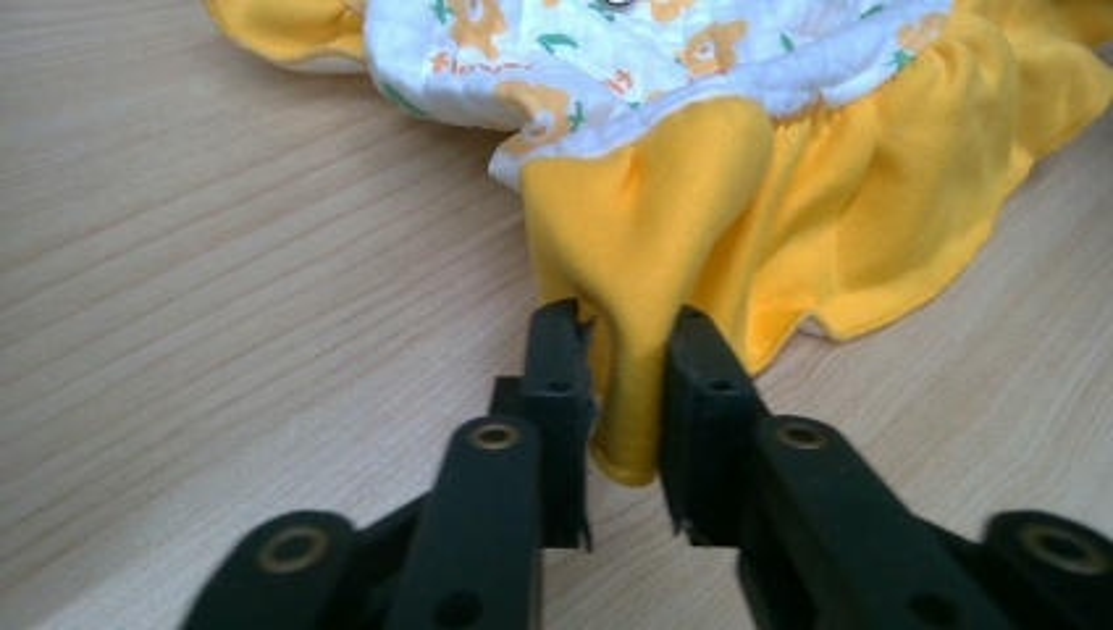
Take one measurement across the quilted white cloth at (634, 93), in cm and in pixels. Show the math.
Actual size ≈ 12.9 cm
Endpoints: (384, 93), (867, 93)
Size in the image = 867 - 384 = 483 px
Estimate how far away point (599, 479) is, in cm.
14.0
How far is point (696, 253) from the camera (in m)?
0.096
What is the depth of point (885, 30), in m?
0.149
